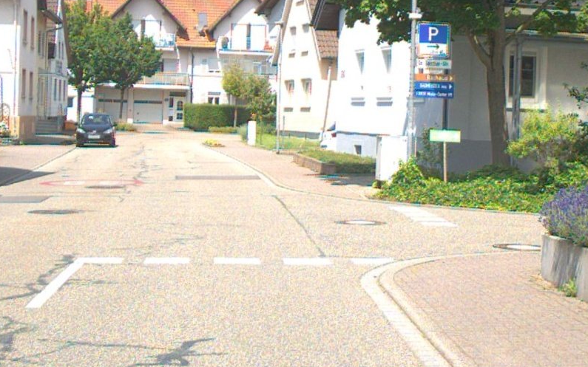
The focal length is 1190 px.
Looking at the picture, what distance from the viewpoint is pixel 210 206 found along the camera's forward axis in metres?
20.1

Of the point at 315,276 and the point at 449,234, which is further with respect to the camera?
the point at 449,234

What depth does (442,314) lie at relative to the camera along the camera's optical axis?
9.12 metres

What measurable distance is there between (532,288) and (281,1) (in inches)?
2587

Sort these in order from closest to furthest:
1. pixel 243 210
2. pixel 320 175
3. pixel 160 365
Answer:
1. pixel 160 365
2. pixel 243 210
3. pixel 320 175

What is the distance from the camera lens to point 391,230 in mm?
16446

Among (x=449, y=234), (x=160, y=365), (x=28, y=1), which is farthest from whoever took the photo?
(x=28, y=1)

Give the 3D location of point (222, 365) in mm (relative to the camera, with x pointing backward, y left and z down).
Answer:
(-7427, 444, 1072)

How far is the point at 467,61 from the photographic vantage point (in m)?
30.6

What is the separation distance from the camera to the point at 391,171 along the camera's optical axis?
80.7 ft

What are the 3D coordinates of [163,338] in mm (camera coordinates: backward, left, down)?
(-8174, 890, 1005)

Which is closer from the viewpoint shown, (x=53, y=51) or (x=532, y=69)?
(x=532, y=69)

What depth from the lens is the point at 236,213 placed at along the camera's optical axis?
1865 cm

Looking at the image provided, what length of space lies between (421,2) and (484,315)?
15906 mm

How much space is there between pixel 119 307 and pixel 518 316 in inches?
124

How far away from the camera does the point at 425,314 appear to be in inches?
360

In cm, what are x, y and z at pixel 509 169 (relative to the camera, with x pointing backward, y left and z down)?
(-2540, -456, -29)

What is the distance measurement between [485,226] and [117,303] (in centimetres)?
868

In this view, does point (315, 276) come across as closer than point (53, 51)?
Yes

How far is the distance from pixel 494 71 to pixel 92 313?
17601 millimetres

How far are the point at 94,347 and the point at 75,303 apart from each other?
69.2 inches

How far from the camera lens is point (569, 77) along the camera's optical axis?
31587 mm

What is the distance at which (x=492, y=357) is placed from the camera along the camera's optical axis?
24.9 feet
